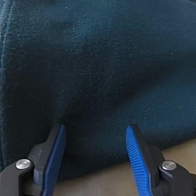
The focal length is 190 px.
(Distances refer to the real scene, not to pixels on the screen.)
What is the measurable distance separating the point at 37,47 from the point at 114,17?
0.291 feet

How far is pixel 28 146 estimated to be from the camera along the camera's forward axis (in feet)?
0.37

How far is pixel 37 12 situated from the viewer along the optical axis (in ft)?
0.53

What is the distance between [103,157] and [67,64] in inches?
2.84

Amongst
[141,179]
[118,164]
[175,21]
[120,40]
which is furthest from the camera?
[175,21]

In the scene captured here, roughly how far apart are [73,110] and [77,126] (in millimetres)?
11

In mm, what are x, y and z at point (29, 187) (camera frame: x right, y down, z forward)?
(-28, 37, 69)

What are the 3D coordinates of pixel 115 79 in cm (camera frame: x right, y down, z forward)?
(1.4, -1.5, 15.2)

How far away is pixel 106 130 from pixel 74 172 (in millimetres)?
38

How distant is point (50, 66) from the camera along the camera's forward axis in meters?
0.14

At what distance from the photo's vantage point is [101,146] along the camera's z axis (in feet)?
0.42

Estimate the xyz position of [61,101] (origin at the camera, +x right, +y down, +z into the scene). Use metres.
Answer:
(-0.025, 0.003, 0.132)

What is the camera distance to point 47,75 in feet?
0.44

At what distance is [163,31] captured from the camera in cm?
19.5

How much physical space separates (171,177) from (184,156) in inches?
3.42

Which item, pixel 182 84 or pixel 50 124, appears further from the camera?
pixel 182 84

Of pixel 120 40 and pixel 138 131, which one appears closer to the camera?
pixel 138 131

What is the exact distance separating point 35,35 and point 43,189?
11.6cm

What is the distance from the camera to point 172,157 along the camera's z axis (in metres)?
0.14

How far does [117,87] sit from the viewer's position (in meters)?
0.15

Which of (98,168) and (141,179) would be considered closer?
(141,179)

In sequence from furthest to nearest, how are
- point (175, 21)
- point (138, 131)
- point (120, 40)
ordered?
1. point (175, 21)
2. point (120, 40)
3. point (138, 131)

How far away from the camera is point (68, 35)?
0.16 meters
